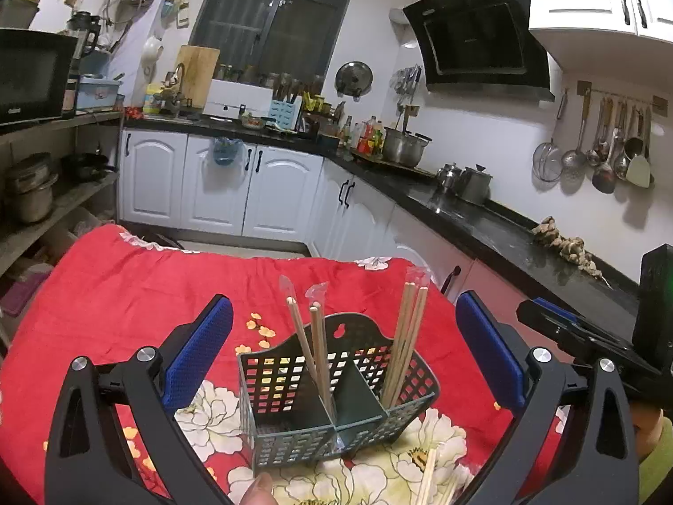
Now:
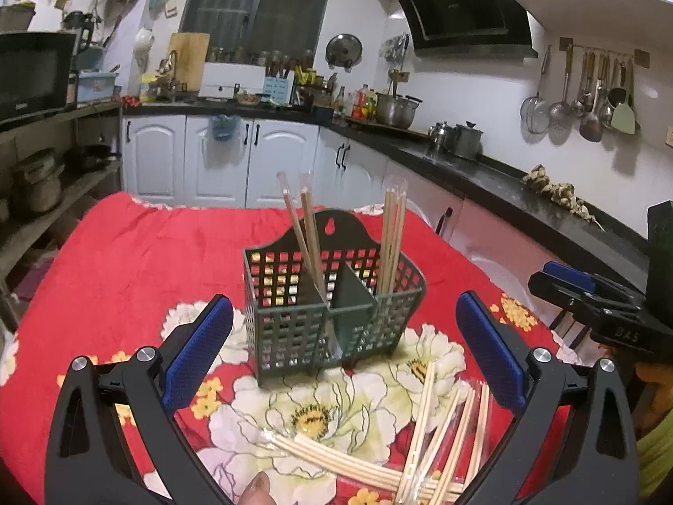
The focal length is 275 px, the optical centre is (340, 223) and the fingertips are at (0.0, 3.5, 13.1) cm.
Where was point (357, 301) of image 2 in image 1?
[365, 413]
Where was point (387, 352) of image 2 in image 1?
[388, 440]
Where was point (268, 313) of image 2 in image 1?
[270, 436]
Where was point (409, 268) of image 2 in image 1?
[422, 369]
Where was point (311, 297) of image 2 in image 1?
[314, 405]
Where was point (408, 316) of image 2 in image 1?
[415, 414]
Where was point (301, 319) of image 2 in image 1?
[304, 436]
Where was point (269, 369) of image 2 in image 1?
[266, 465]
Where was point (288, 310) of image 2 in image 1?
[291, 433]
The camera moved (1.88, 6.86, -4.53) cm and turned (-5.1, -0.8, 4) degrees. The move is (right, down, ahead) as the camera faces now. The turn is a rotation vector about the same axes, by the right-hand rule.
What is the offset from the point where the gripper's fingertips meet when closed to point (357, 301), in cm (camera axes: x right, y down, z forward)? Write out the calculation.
In image 1: (365, 413)
Lens distortion: too large to triangulate
Depth ≈ 27.1 cm
Right of the camera ≈ 1.8 cm
Down from the camera ≈ 8.0 cm
Offset = (right, down, depth) − fingertips = (1.8, 8.0, 27.1) − (0.0, 3.5, 13.1) = (1.8, 4.5, 14.0) cm
Between the fingers? no
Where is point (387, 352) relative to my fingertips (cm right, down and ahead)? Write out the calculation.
In image 1: (388, 440)
Lens distortion: too large to triangulate
Depth ≈ 30.9 cm
Right of the camera ≈ 5.8 cm
Down from the camera ≈ 15.9 cm
Offset = (right, down, depth) − fingertips = (5.8, 15.9, 30.9) − (0.0, 3.5, 13.1) = (5.8, 12.4, 17.8) cm
Between the fingers? no
